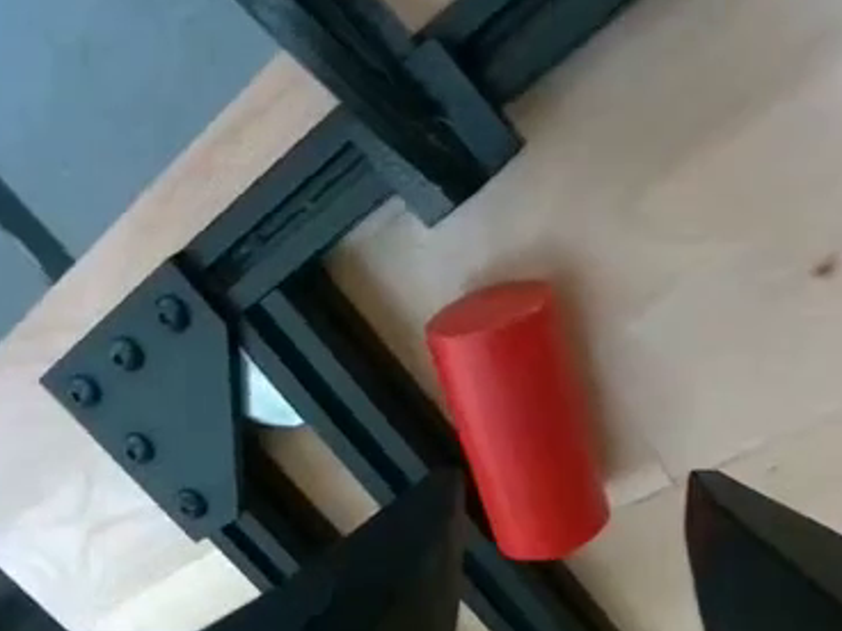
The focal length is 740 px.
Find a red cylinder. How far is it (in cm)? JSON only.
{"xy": [495, 337], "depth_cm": 15.4}
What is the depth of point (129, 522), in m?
0.249
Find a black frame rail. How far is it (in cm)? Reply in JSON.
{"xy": [415, 140], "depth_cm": 13.4}
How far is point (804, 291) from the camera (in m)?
0.160
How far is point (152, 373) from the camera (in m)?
0.182
